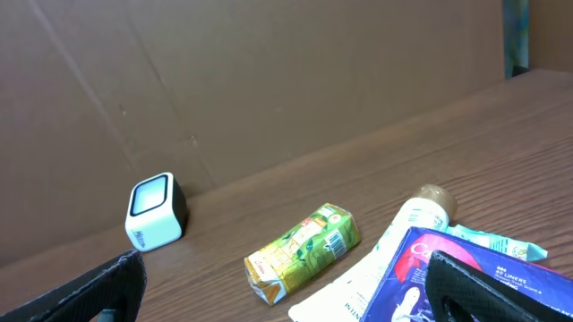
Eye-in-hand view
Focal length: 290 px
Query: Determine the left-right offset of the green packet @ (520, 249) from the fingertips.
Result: Right: 19.5 centimetres
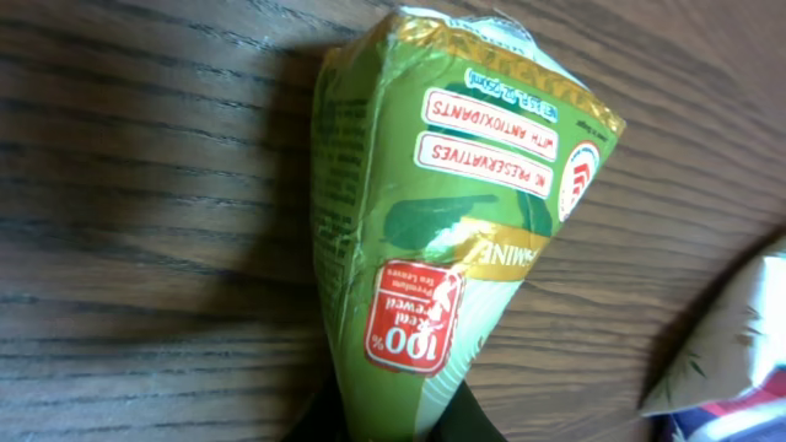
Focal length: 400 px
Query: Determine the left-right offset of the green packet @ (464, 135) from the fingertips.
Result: Right: 1.2 centimetres
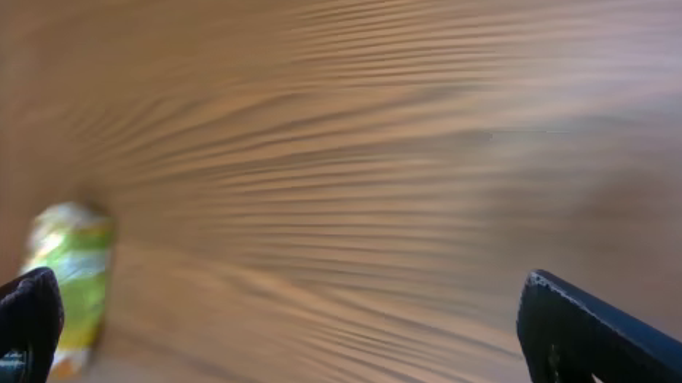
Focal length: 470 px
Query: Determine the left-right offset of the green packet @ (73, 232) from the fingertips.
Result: Left: 17.8 centimetres
